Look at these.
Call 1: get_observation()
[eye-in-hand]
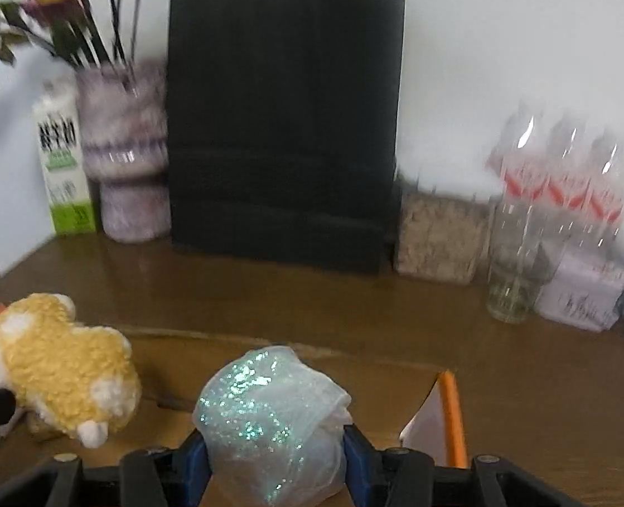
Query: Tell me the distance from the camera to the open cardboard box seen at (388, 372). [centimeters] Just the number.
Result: 23.6
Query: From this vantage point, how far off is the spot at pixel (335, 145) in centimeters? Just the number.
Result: 41.3
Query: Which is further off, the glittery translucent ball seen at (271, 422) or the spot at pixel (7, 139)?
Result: spot at pixel (7, 139)
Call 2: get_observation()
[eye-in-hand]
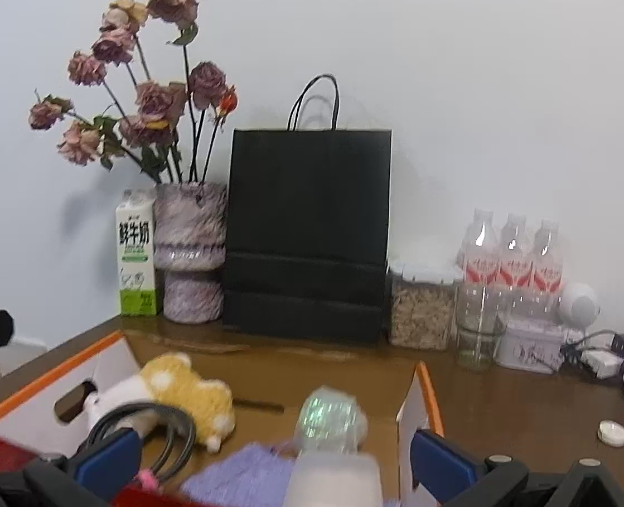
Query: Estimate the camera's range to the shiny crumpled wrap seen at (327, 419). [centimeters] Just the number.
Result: 30.9
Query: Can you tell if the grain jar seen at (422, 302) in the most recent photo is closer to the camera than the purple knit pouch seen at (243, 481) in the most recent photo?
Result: no
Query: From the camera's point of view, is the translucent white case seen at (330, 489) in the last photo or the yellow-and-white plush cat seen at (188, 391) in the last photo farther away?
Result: yellow-and-white plush cat
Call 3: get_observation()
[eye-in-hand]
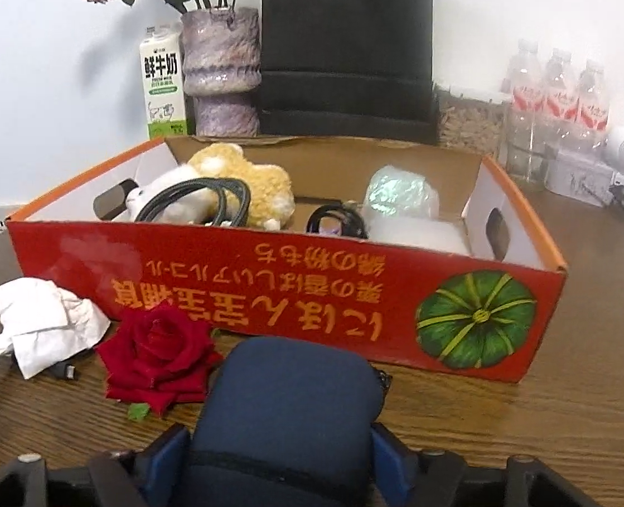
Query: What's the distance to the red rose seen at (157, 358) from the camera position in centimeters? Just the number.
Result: 17.5
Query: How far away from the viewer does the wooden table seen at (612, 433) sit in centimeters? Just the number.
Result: 16.6
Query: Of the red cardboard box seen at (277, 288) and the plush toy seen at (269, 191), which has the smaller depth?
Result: red cardboard box
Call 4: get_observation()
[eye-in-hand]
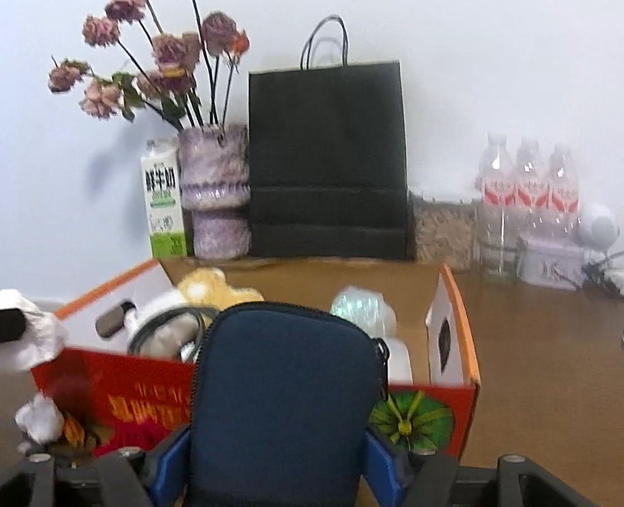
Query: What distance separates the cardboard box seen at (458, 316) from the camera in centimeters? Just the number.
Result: 28.6
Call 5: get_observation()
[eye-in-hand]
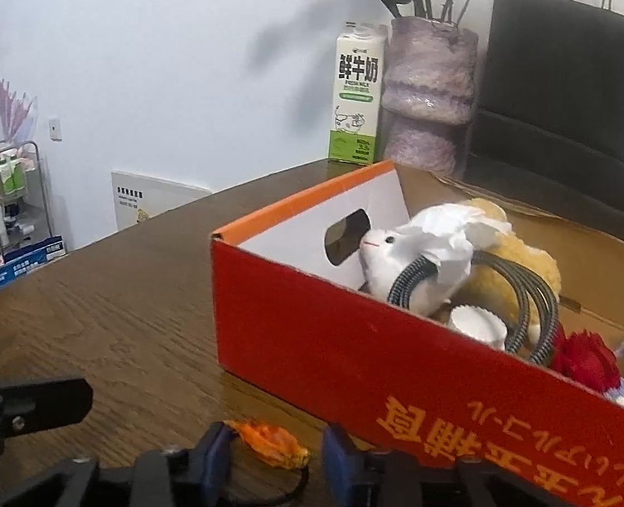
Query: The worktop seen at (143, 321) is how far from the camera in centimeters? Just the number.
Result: 23.5
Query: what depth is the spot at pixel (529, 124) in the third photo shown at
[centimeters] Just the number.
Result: 53.9
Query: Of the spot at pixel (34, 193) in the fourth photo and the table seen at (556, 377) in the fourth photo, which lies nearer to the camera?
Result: table seen at (556, 377) in the fourth photo
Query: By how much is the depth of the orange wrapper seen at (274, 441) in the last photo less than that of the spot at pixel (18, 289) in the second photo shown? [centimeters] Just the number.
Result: 75.8
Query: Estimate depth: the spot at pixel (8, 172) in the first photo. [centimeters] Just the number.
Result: 63.9
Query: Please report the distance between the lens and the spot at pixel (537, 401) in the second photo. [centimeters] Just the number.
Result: 45.4
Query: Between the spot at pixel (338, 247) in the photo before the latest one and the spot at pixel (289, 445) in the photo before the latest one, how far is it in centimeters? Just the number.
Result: 56.4
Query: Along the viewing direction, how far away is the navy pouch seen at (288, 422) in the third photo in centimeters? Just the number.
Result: 11.7
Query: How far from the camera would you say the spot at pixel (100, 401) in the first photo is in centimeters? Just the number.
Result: 17.9
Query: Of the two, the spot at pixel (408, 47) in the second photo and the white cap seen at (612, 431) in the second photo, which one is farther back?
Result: spot at pixel (408, 47) in the second photo
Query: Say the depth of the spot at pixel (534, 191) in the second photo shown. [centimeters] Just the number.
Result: 64.7
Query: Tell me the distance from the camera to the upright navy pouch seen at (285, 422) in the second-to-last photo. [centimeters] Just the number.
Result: 10.7
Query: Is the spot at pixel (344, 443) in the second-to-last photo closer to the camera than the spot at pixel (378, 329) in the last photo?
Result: yes
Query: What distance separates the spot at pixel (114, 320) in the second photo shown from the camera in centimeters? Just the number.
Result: 68.8
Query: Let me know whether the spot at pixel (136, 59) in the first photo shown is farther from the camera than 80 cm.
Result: no
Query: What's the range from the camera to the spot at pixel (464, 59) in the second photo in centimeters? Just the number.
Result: 64.1
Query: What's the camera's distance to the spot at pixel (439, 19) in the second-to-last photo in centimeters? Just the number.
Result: 63.7
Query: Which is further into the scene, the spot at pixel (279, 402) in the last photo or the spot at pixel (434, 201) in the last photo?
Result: spot at pixel (434, 201) in the last photo
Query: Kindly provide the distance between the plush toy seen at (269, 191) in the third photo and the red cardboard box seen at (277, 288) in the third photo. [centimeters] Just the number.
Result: 14.6
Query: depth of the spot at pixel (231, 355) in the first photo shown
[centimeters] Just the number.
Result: 24.9
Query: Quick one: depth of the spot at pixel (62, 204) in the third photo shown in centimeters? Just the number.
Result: 27.1
